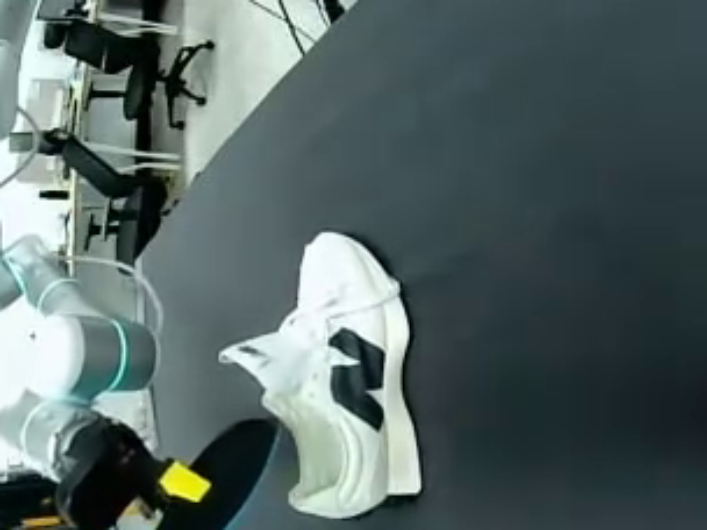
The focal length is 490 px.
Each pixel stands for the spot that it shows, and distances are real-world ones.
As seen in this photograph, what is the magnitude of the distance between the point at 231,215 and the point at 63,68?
4071mm

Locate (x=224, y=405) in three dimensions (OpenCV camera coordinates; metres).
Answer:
(-0.219, 0.236, 0.788)

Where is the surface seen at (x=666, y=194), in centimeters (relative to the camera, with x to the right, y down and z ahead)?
(22.1, -6.1, 29.7)

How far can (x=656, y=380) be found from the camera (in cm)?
28.8

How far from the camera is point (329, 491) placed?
1.321 feet

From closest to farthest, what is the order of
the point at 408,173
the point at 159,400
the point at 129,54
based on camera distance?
1. the point at 408,173
2. the point at 159,400
3. the point at 129,54

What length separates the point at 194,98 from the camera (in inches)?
116.71

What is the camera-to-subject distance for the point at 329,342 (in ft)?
1.493

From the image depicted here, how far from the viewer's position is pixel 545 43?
376 mm

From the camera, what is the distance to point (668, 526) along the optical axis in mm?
256

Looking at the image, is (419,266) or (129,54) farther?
(129,54)

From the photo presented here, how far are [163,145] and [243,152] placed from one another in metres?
3.125

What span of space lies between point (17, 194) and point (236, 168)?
324.9 centimetres

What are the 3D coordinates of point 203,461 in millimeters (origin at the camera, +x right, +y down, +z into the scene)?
(-136, 177, 406)

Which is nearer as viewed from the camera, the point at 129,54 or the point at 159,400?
the point at 159,400

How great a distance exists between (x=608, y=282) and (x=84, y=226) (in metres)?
3.223

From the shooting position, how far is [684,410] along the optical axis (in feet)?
0.880

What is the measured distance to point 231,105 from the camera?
8.706ft

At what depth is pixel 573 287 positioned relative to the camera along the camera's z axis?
0.350 metres

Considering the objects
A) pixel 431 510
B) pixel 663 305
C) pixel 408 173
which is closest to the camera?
pixel 663 305

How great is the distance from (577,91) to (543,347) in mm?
209

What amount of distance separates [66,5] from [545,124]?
15.667ft

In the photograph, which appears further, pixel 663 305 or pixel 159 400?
pixel 159 400
